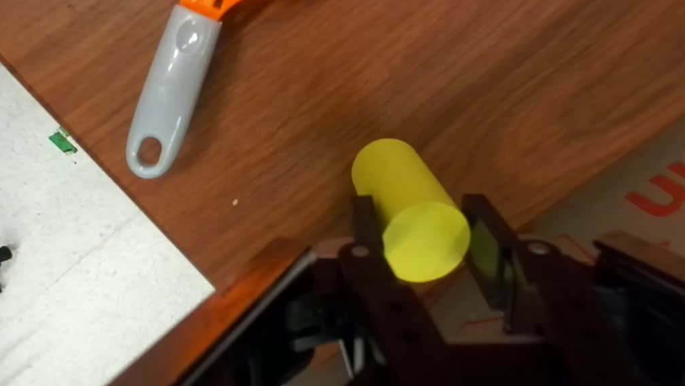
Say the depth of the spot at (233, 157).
The spot at (233, 157) sits 216 mm from the camera.
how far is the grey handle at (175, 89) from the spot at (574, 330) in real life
The distance from the spot at (574, 330) to the grey handle at (175, 89) is 157 mm.
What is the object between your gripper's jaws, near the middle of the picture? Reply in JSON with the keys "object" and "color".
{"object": "cylinder", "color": "yellow"}
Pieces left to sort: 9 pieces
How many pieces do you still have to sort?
9 pieces
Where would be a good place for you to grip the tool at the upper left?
By its grey handle
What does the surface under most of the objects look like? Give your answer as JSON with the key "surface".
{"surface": "brown wood-grain"}
